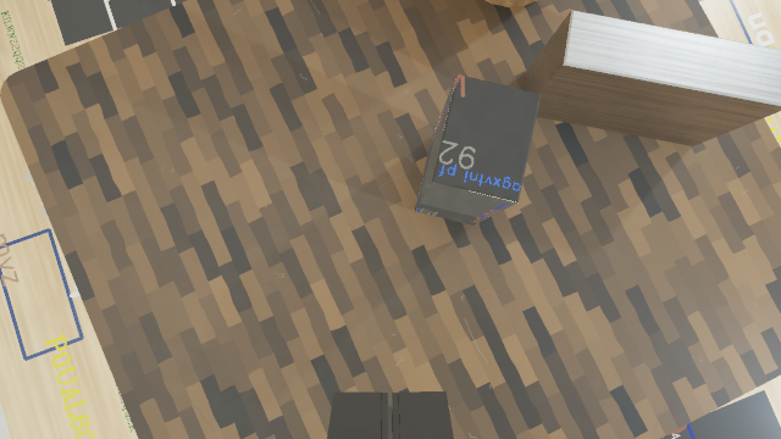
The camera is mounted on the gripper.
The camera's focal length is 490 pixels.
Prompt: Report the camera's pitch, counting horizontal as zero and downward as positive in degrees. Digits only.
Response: 83

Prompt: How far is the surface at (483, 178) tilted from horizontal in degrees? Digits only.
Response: 0

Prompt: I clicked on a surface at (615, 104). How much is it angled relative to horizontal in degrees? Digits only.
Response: 90

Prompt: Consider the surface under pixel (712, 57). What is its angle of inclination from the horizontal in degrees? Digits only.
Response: 0

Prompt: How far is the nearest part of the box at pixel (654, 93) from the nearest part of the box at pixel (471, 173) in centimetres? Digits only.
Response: 3

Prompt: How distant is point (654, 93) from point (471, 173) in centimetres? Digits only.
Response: 11

